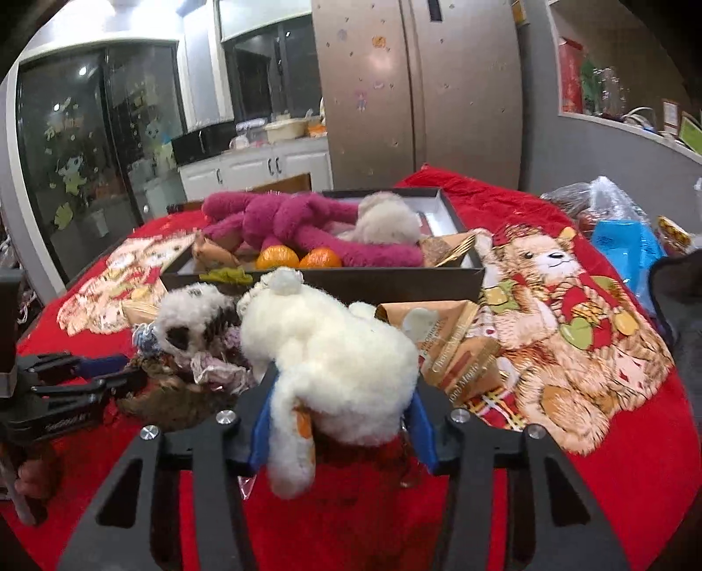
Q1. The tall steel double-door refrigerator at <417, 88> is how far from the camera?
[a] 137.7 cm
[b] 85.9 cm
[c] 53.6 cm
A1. [b]

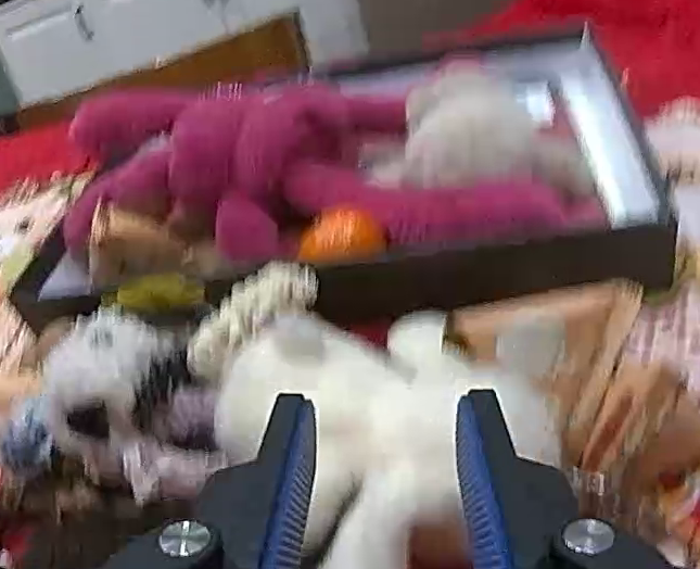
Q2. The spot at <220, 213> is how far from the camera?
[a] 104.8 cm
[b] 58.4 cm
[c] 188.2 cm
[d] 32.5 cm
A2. [d]

